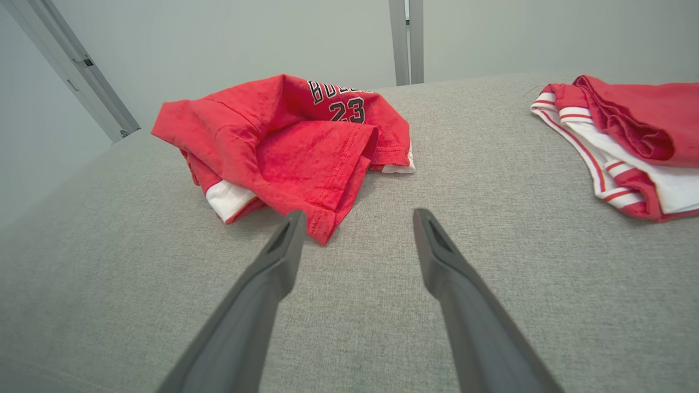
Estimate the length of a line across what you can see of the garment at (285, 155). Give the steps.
Actual size ≈ 19.6 cm
Opposite edges: (153, 129), (365, 171)
Size in the image = √((365 − 153)² + (171 − 129)²) = 216 px
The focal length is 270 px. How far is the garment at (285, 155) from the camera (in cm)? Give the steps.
Depth = focal length × actual size / size in the image = 270 × 19.6 / 216 = 24.5 cm
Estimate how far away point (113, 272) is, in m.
0.256
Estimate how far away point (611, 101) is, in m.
0.232
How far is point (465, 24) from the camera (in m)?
0.620
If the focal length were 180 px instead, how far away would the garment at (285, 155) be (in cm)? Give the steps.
Depth = focal length × actual size / size in the image = 180 × 19.6 / 216 = 16.3 cm
